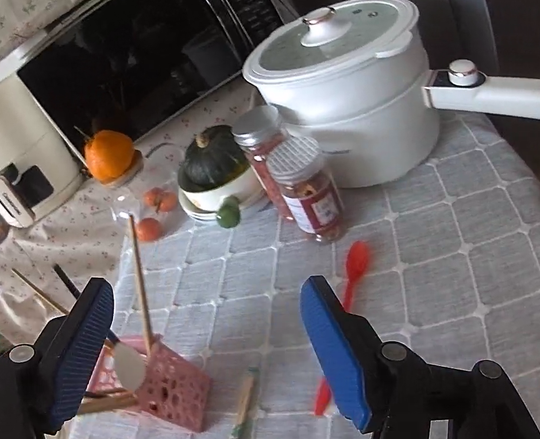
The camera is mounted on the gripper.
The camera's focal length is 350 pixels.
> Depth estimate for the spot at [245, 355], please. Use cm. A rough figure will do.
35 cm
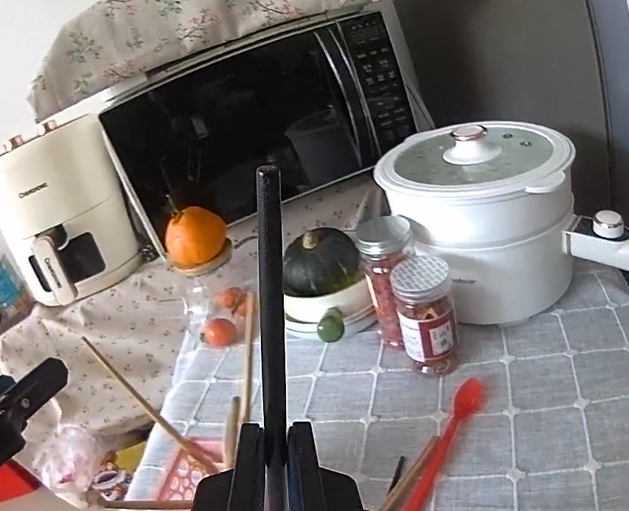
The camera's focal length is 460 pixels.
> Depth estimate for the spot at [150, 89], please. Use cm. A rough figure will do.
57 cm
